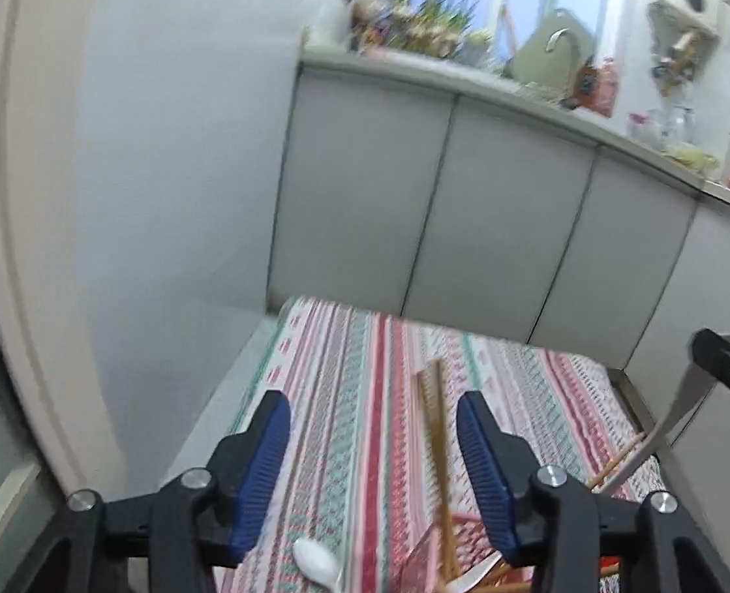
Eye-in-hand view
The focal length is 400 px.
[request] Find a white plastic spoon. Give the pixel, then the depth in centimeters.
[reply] (331, 582), 27.0 cm
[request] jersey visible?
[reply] nope
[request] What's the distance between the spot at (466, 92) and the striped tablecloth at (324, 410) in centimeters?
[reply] 79.3 cm
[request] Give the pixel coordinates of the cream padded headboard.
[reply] no cream padded headboard in this image
